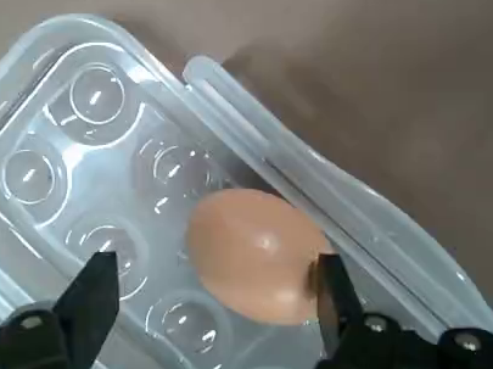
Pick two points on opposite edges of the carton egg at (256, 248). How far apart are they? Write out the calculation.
True size ≈ 4.4 cm
Edges: (240, 314), (271, 193)
Size in pixels = sqrt((271 - 240)^2 + (314 - 193)^2) = 125 px
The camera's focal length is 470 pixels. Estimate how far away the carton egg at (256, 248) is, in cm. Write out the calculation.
Depth = focal length * true size / size in pixels = 470 * 4.4 / 125 = 16.5 cm
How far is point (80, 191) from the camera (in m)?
0.202
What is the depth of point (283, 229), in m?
0.165
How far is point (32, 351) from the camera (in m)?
0.092
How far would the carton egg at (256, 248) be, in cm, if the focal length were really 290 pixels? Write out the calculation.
Depth = focal length * true size / size in pixels = 290 * 4.4 / 125 = 10.2 cm
